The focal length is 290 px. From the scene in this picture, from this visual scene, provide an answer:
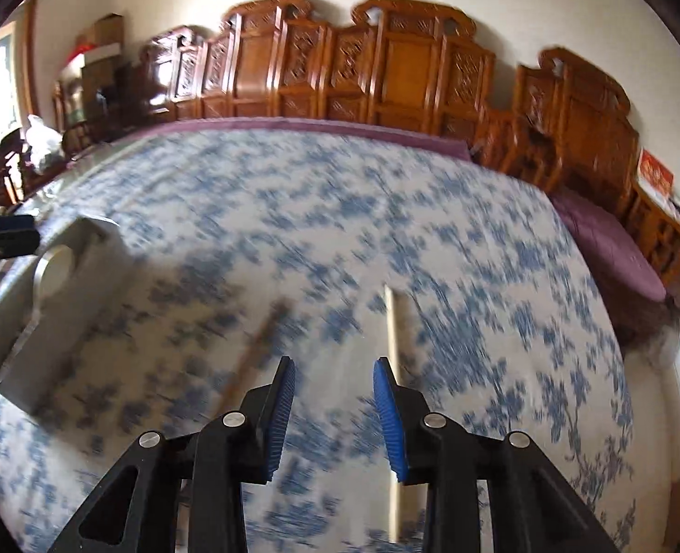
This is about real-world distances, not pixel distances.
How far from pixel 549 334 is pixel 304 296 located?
0.234m

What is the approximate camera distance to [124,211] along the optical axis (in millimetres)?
332

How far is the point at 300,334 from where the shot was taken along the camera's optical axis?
20.7 centimetres

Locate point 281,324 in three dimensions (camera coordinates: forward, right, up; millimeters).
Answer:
(212, -45, -36)

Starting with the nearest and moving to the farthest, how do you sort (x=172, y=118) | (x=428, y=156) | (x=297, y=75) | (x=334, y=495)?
1. (x=334, y=495)
2. (x=428, y=156)
3. (x=297, y=75)
4. (x=172, y=118)

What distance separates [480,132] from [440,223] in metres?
0.883

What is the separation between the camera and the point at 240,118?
1154 mm

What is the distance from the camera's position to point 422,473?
0.186 feet

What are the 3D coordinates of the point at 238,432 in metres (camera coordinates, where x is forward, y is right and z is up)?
(0.063, -0.026, -0.040)

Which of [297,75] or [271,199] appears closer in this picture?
[271,199]

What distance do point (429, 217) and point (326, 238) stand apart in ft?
0.457

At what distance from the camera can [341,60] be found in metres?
0.970

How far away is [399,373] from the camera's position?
18.6 cm

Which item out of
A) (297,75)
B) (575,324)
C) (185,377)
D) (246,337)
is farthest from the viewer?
(297,75)

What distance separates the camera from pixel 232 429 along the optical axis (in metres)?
0.063

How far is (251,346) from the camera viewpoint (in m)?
0.196

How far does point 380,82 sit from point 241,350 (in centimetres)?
119.2

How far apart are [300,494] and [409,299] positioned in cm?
17.3

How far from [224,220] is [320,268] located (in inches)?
5.54

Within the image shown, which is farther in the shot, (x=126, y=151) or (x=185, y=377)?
(x=126, y=151)

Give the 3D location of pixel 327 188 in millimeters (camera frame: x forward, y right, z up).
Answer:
(376, -17, 120)

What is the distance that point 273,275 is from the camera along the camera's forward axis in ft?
0.818

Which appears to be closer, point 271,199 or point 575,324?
point 575,324
